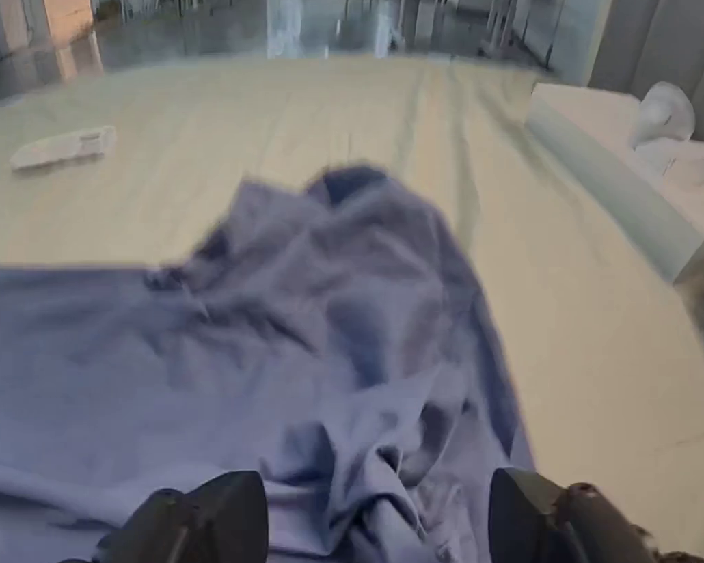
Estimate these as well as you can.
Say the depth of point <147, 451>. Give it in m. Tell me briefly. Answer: Point <147, 451> is at a depth of 0.179 m.
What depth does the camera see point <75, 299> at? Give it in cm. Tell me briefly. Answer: The camera is separated from point <75, 299> by 24.3 cm.
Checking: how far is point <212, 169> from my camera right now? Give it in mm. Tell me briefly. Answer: From the viewpoint of this photo, point <212, 169> is 363 mm away.
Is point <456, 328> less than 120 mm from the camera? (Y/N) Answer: N
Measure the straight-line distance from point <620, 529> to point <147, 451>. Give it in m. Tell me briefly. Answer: Straight-line distance, point <620, 529> to point <147, 451>: 0.210 m.
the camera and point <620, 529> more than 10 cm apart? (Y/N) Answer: N
